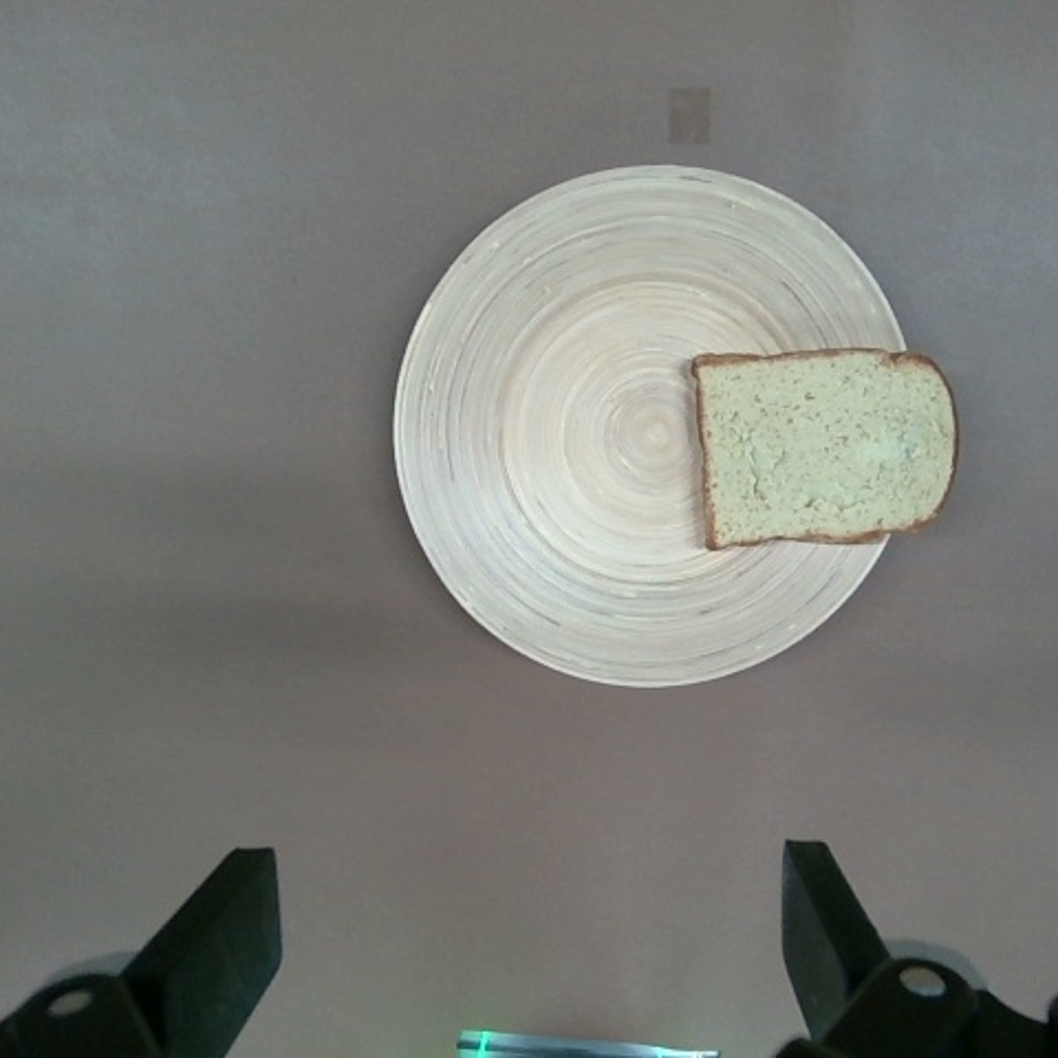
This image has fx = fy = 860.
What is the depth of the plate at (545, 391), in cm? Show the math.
Physical size ≈ 30.3 cm
Edges: (618, 684), (669, 167)
Size in pixels = √((669 - 618)² + (684 - 167)²) = 520 px
Distance = focal length × physical size / size in pixels = 860 × 30.3 / 520 = 50.1 cm
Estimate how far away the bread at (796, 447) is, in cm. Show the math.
Physical size ≈ 14.0 cm
Edges: (703, 452), (956, 440)
Size in pixels = √((956 - 703)² + (452 - 440)²) = 253 px
Distance = focal length × physical size / size in pixels = 860 × 14.0 / 253 = 47.6 cm
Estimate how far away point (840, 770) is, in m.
0.580
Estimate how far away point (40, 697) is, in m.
0.570
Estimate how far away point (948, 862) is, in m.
0.595
